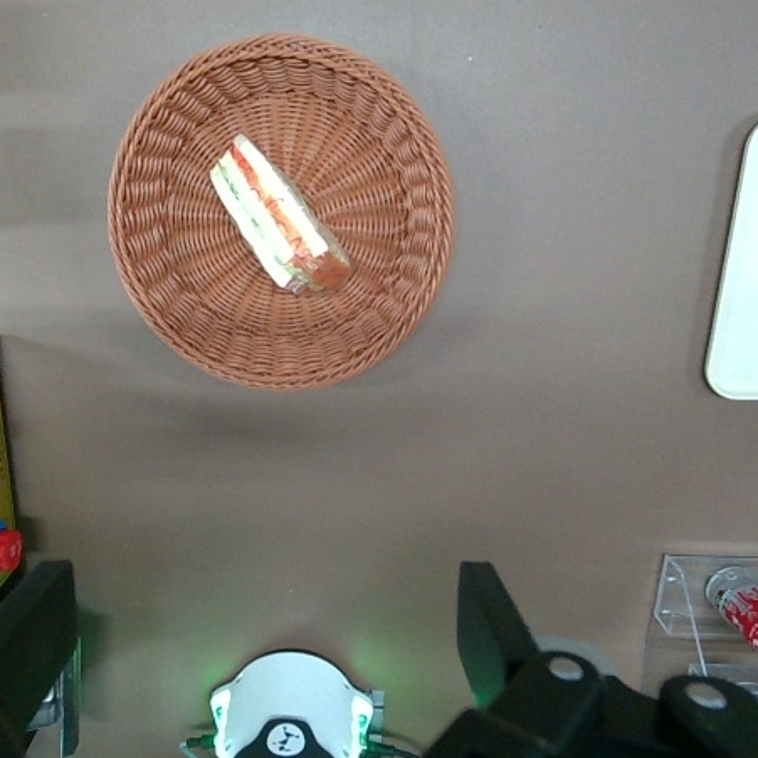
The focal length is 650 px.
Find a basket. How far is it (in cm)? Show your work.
Pixel: (318, 106)
Edges: (281, 36), (281, 389)
Size in the image = 389 − 36 = 353 px
Real size ≈ 29.0 cm
Depth = focal length × real size ÷ size in the image = 650 × 29.0 ÷ 353 = 53.4 cm
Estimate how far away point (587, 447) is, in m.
0.658
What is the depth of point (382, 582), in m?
0.712
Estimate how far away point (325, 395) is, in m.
0.651
